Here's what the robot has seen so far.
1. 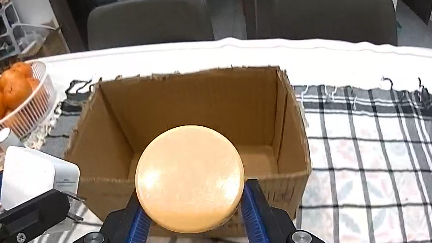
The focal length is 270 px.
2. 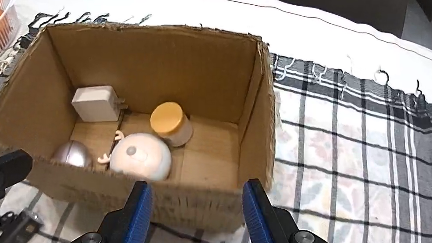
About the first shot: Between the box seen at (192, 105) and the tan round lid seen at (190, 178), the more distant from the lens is the box.
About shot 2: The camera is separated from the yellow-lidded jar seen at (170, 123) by two hundred ninety-nine millimetres.
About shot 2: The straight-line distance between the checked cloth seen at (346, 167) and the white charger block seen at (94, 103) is three hundred thirty-seven millimetres.
